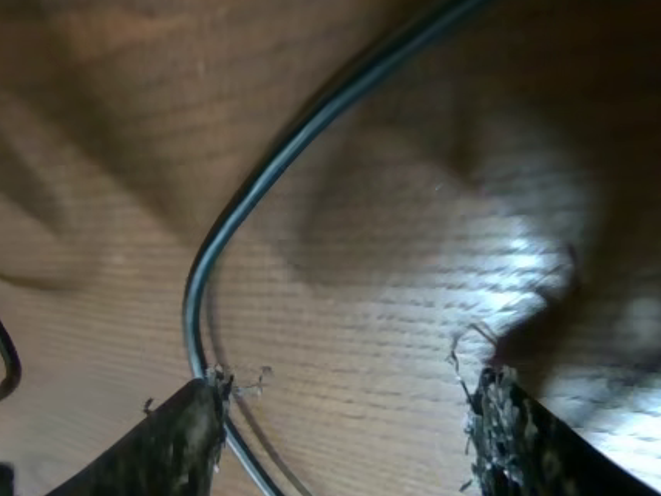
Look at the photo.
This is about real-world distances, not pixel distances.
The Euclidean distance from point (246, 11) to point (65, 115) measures 7 cm.
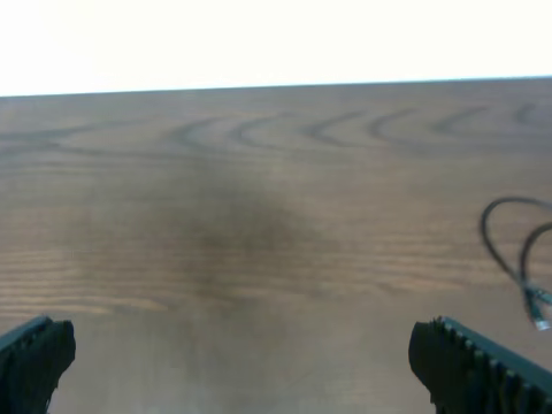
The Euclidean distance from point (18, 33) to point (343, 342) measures 56 cm.
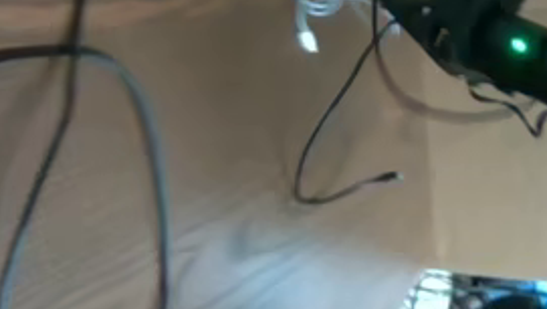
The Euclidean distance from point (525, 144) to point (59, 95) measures 69 cm.
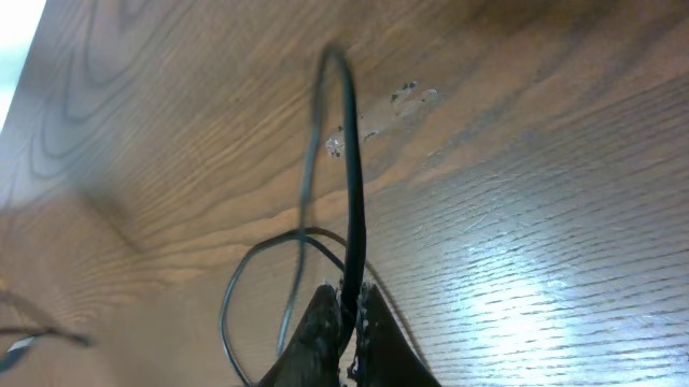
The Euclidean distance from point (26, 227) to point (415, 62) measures 78 cm.
